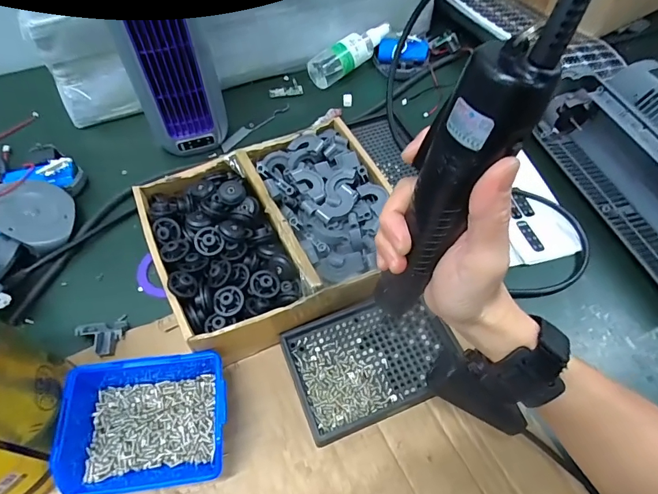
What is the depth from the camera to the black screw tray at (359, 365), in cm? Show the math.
Edges: (297, 392), (451, 330)
Actual size across the line of sight ≈ 13.9 cm
Size in pixels = √((451 − 297)² + (392 − 330)²) = 166 px
Focal length ≈ 420 px
Depth = focal length × actual size ÷ size in pixels = 420 × 13.9 ÷ 166 = 35.2 cm
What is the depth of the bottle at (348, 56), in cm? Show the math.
Edges: (310, 79), (389, 23)
Actual size across the line of sight ≈ 13.0 cm
Size in pixels = √((389 − 310)² + (79 − 23)²) = 97 px
Depth = focal length × actual size ÷ size in pixels = 420 × 13.0 ÷ 97 = 56.3 cm
